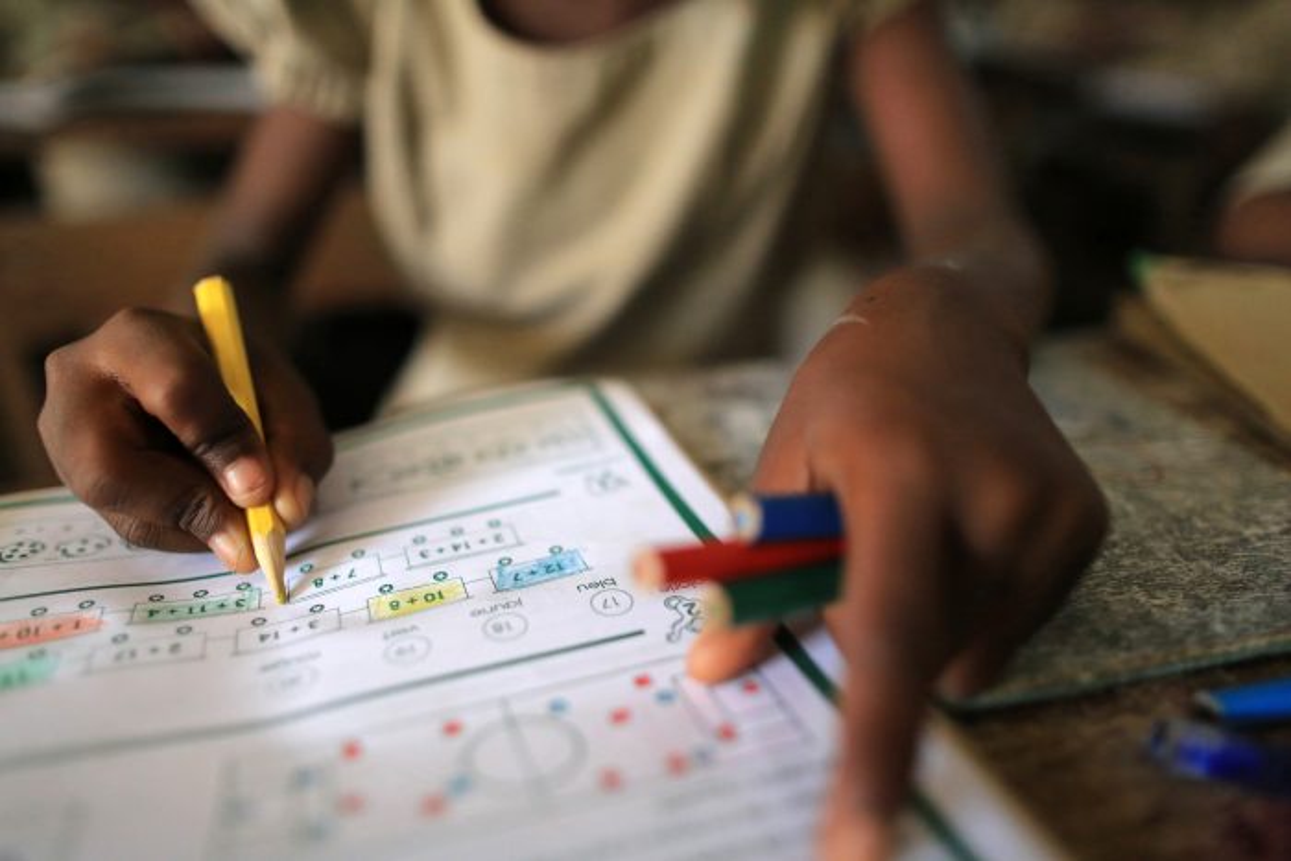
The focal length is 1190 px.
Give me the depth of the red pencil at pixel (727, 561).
10.9 inches
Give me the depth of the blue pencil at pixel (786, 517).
10.8 inches
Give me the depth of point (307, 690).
12.0 inches
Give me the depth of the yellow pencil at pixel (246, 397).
15.3 inches
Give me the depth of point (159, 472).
14.0 inches
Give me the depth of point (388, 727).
11.5 inches
